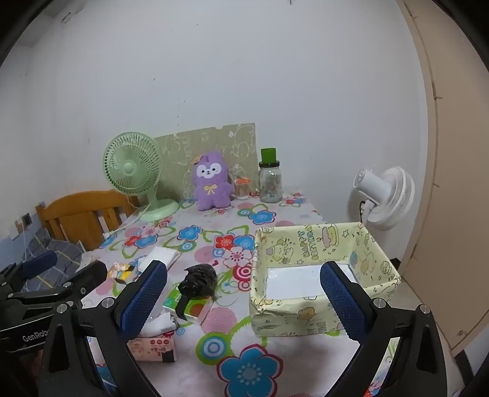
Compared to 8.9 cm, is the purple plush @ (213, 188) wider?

Yep

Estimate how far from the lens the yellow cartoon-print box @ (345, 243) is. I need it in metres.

0.310 m

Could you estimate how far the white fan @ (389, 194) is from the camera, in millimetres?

596 mm

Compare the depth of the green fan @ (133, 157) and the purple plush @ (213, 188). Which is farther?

The purple plush

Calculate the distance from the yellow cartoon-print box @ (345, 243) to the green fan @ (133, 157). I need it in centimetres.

60.9 cm

